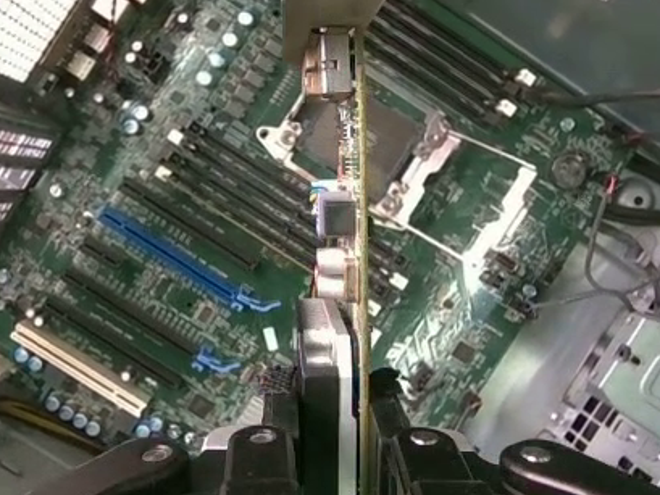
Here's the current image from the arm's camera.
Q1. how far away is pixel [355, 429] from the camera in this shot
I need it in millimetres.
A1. 137 millimetres

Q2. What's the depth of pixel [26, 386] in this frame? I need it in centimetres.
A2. 36.4 centimetres

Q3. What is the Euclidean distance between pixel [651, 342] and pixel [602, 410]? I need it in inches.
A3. 3.7 inches

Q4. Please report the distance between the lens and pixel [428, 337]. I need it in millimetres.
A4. 382 millimetres

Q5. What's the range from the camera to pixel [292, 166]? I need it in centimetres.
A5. 36.4 centimetres

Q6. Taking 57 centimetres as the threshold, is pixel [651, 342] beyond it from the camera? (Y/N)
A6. N

